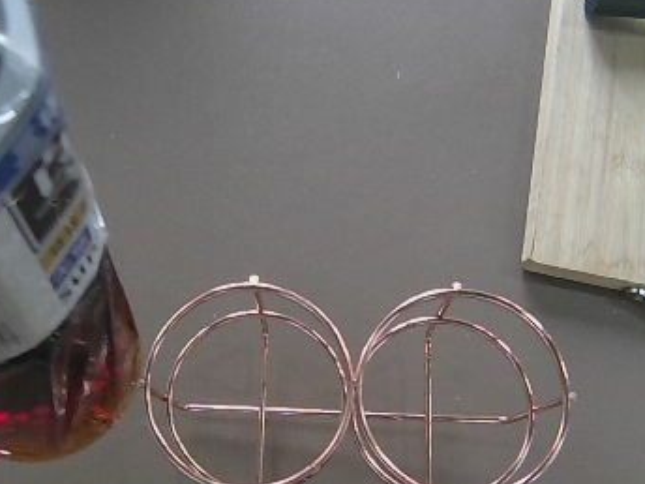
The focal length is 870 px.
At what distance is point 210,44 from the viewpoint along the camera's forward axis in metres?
0.548

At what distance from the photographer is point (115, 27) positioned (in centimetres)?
54.5

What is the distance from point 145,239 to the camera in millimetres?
500

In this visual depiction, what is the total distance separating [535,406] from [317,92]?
226 mm

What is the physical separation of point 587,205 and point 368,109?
14.2cm

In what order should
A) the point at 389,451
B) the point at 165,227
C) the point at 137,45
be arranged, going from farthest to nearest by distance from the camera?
the point at 137,45
the point at 165,227
the point at 389,451

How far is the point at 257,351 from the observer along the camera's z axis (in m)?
0.485

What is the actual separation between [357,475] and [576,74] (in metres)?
0.279

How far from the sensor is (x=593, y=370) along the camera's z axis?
50.0cm

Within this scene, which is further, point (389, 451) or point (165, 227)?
point (165, 227)

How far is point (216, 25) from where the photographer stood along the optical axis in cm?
55.2

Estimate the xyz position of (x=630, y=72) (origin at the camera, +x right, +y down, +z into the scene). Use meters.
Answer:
(0.189, -0.104, 0.553)

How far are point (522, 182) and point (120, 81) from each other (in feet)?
0.825

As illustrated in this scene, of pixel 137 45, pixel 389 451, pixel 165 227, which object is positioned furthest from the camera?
pixel 137 45

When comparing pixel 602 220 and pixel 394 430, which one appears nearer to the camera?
pixel 394 430

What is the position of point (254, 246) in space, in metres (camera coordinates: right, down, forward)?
(-0.040, 0.003, 0.505)

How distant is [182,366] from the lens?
0.478 meters

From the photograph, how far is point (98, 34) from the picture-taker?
21.35 inches

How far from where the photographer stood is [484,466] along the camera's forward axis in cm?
47.5

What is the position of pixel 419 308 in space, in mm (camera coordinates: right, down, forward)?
(55, 38, 503)

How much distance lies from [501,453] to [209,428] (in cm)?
16.0

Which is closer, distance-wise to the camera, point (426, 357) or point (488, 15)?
point (426, 357)

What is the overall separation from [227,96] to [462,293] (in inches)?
7.28
